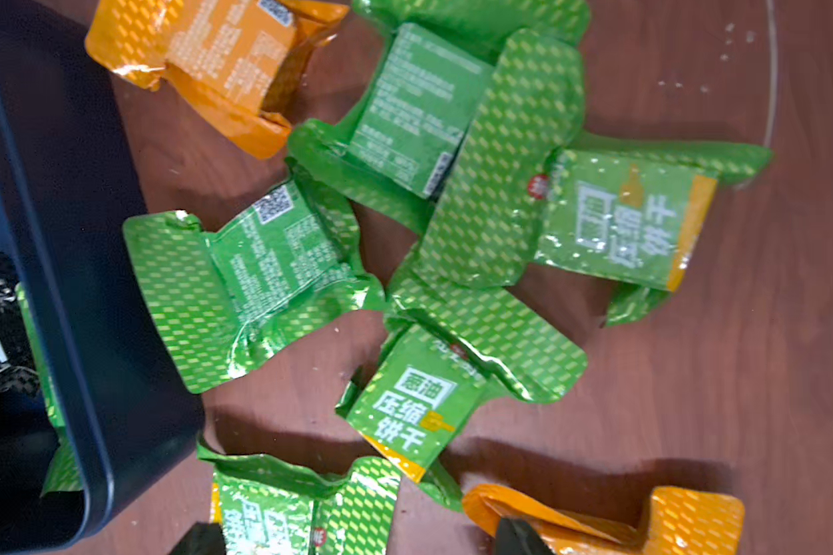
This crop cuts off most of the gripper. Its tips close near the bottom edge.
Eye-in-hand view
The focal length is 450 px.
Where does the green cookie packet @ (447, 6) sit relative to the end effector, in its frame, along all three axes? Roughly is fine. 0.02 m right, 0.10 m up, 0.09 m forward
